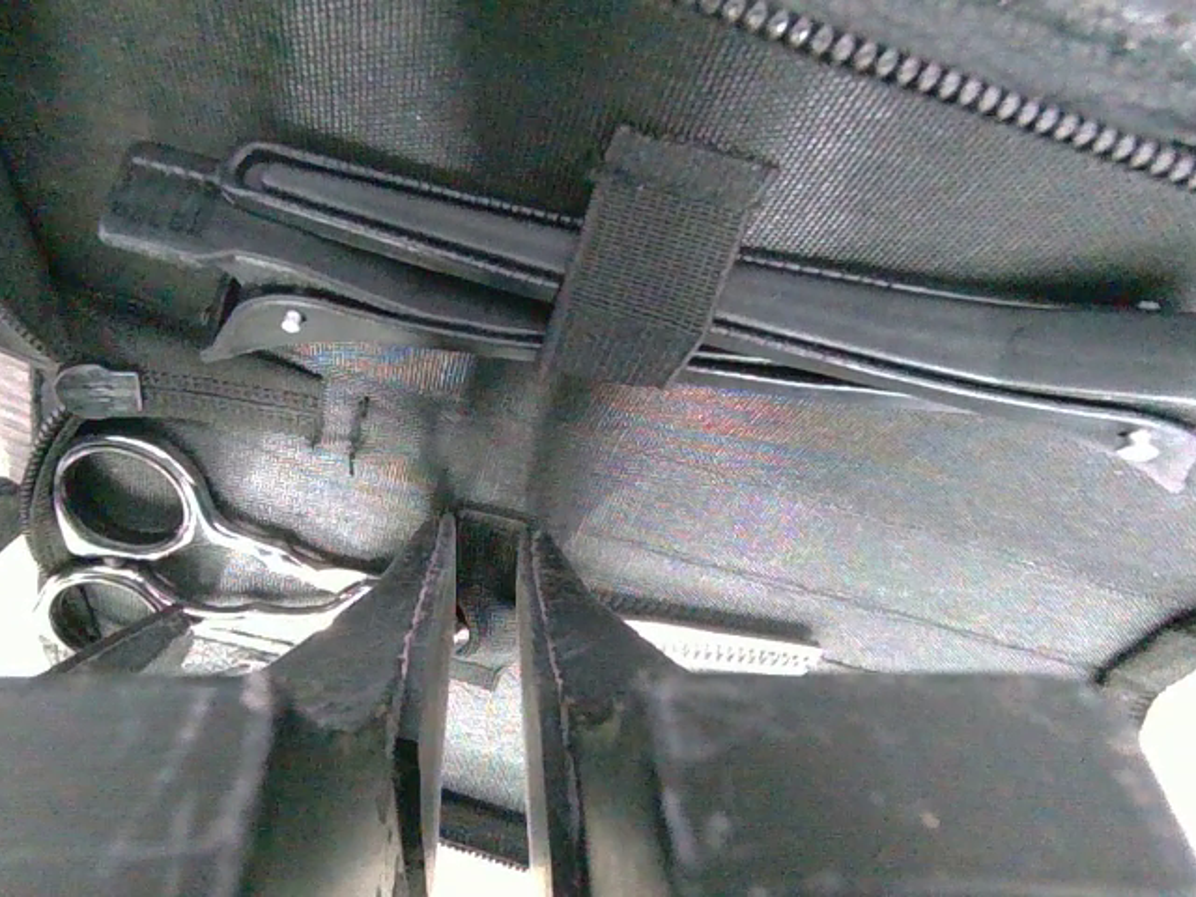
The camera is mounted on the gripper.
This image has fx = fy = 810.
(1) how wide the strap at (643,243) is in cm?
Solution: 1.9
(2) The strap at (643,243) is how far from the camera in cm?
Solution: 10.0
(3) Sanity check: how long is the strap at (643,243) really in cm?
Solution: 3.1
